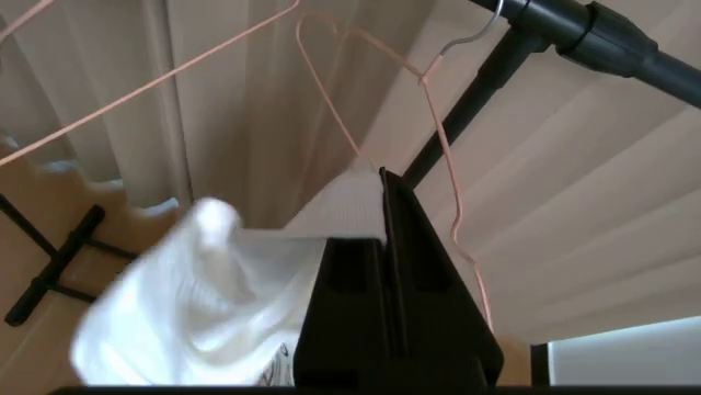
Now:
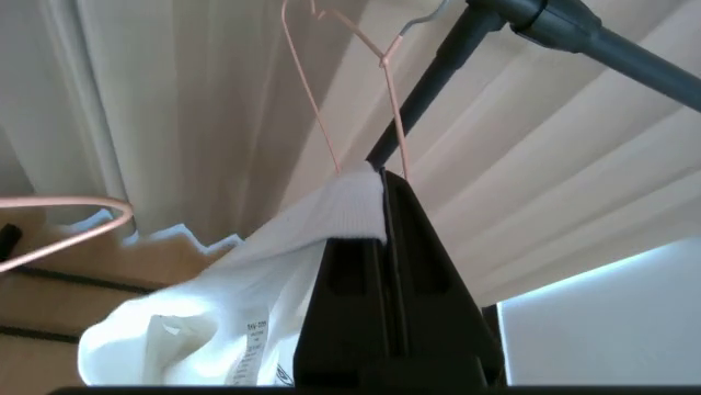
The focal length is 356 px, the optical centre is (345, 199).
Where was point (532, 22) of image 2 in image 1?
[577, 44]
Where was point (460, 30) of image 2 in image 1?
[502, 50]
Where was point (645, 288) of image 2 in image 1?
out of view
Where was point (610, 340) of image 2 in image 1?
out of view
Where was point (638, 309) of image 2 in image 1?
out of view
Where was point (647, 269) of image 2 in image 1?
out of view
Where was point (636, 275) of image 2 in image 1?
out of view
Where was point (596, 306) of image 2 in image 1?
[666, 361]
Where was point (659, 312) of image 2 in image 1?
out of view
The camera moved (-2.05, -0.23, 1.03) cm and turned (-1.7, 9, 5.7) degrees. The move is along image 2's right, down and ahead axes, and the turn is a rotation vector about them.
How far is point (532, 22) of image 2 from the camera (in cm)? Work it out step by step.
Match in image 1: (577, 44)
Lens distortion: small
With the camera's turn undone = (577, 44) rotated by (1.7, -9, -5.7) degrees = (491, 26)
Shift in x = 491 - 532 = -41 px
Pixels from centre = 491 - 345 = 146 px
Depth = (focal length * move right - pixels from centre * move ahead) / shift = (356 * (-2.05) - 146 * 1.03) / (-41) = (-729.8 - 150.38) / (-41) = -880.18 / (-41) = 21.5 cm
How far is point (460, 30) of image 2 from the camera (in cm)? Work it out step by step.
Match in image 1: (502, 50)
Lens distortion: small
With the camera's turn undone = (502, 50) rotated by (1.7, -9, -5.7) degrees = (426, 34)
Shift in x = 426 - 460 = -34 px
Pixels from centre = 426 - 345 = 81 px
Depth = (focal length * move right - pixels from centre * move ahead) / shift = (356 * (-2.05) - 81 * 1.03) / (-34) = (-729.8 - 83.43) / (-34) = -813.23 / (-34) = 23.9 cm
